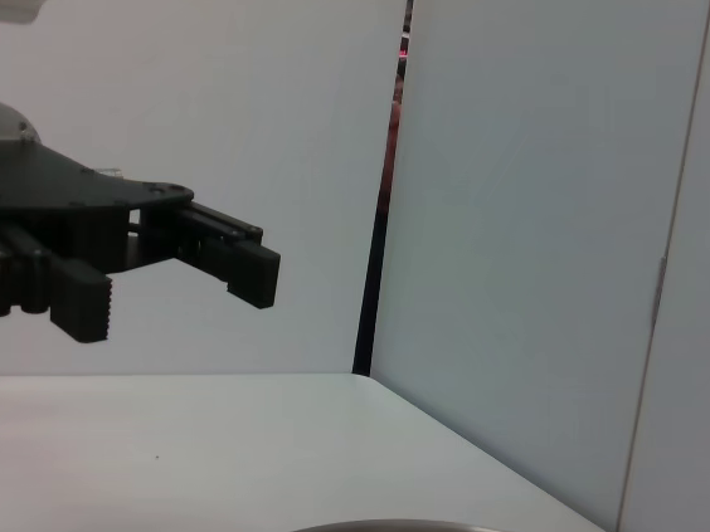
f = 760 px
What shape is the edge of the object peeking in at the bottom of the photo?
Its visible edge is a gentle curve.
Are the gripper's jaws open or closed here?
The gripper is open, with a gap between its two jaws.
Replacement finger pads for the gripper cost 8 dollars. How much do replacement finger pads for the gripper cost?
They cost 8 dollars.
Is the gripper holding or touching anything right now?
No, nothing.
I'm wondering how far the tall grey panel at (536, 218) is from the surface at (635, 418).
Approx. 7.3 in.
